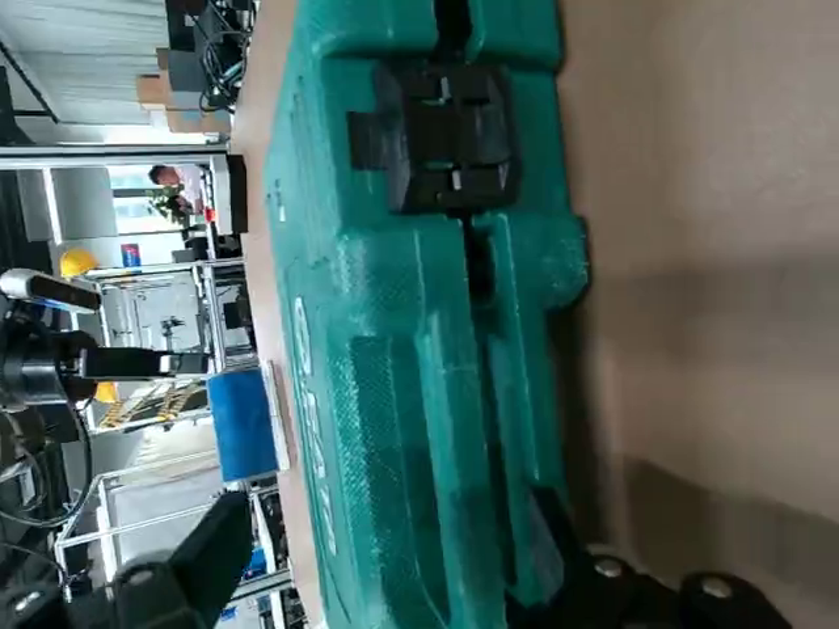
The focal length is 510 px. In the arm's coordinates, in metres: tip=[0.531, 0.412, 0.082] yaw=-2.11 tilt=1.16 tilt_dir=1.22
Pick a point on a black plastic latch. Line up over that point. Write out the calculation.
Black plastic latch: pixel (451, 138)
Going straight down, the gripper lands at: (488, 468)
Offset right in the picture ≈ -0.022 m
Offset up in the picture ≈ 0.105 m
Picture right, in the arm's axes = (cos(yaw), sin(yaw)) = (cos(-2.11), sin(-2.11)) = (-0.513, -0.858)
Picture up, in the arm's axes = (-sin(yaw), cos(yaw)) = (0.858, -0.513)
Move = offset right × picture right + offset up × picture up = -0.022 × (-0.513, -0.858) + 0.105 × (0.858, -0.513) = (0.101, -0.035) m
Target = tip + move = (0.531, 0.412) + (0.101, -0.035) = (0.632, 0.377) m
Distance to move = √(0.101² + (-0.035)²) = 0.107 m
Already lined up (within 0.02 m)? 0.107 ≥ 0.02, so no
